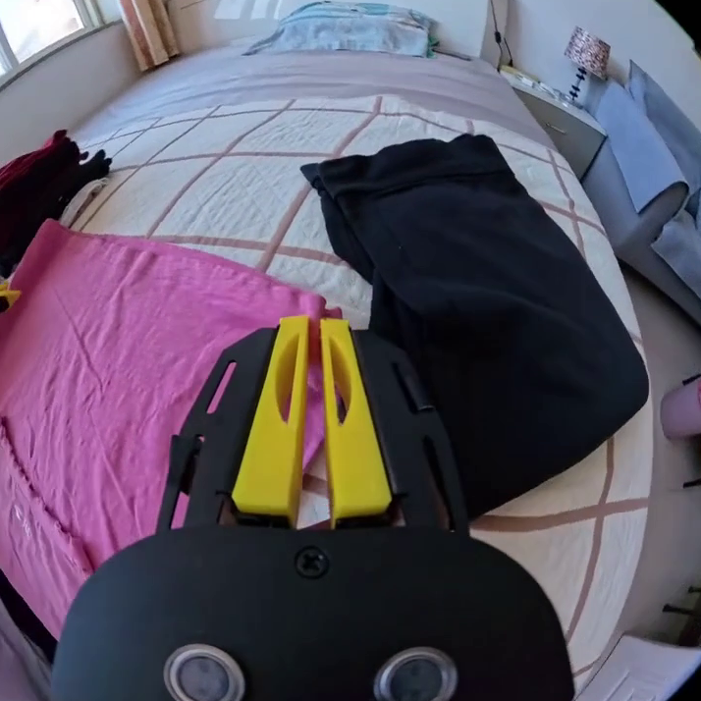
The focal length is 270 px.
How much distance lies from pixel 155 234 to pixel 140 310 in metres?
0.121

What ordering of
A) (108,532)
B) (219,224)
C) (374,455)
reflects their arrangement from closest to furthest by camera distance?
1. (374,455)
2. (108,532)
3. (219,224)

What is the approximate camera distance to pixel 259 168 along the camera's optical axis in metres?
0.328

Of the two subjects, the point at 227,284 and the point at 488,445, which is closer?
the point at 488,445

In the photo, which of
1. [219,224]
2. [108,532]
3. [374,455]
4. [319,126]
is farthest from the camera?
[319,126]

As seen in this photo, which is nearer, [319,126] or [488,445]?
[488,445]

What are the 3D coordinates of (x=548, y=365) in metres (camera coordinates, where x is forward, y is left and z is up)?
(0.181, -0.152, -0.011)

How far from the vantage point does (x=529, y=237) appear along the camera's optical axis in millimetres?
254

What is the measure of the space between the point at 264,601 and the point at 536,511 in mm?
225

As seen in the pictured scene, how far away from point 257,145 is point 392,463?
1.603ft

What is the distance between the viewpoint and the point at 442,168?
0.929 ft

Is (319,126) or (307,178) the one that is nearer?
(307,178)

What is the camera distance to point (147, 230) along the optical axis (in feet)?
0.922

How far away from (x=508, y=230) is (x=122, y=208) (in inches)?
21.18

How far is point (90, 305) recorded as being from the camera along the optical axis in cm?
23.4

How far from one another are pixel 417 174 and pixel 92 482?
472 millimetres

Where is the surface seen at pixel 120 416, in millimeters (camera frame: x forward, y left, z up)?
(190, 209, -61)

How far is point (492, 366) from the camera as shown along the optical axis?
19.0 centimetres

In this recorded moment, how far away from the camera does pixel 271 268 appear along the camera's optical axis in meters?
0.255

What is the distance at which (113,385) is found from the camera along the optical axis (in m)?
0.201

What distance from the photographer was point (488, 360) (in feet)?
0.628

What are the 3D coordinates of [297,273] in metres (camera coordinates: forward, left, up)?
(0.253, 0.049, 0.074)

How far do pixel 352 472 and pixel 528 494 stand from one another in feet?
0.638
